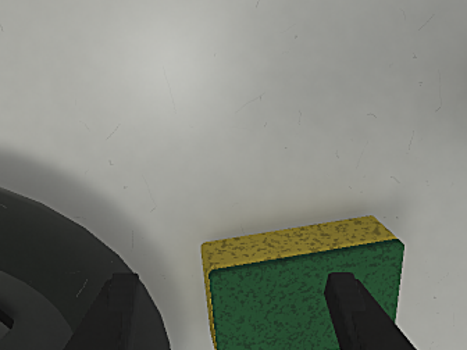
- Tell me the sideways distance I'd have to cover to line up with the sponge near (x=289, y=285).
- Taken left-right from the claw, the sponge near (x=289, y=285) is located 3.5 cm to the right.
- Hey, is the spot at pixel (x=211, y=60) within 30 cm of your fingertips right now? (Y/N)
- Y.
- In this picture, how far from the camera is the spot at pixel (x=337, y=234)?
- The spot at pixel (x=337, y=234) lies at roughly 24.6 cm from the camera.
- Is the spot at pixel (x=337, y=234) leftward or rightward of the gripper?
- The lateral correction needed for the spot at pixel (x=337, y=234) is to the right.
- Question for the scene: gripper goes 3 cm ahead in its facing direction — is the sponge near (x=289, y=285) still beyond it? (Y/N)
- Y.
